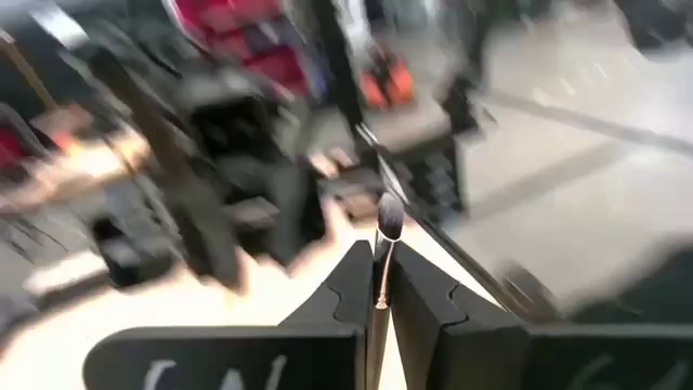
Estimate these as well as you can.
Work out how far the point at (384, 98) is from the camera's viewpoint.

3.66 m

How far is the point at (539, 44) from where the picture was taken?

4.54 m

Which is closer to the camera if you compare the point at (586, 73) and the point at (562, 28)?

the point at (586, 73)

